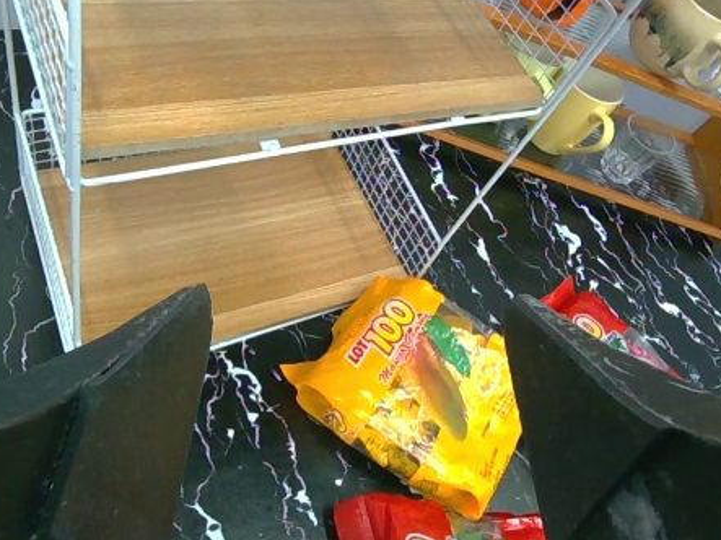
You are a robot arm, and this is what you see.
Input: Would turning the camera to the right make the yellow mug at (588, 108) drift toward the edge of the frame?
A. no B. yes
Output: A
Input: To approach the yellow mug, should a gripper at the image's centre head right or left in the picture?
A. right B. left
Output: A
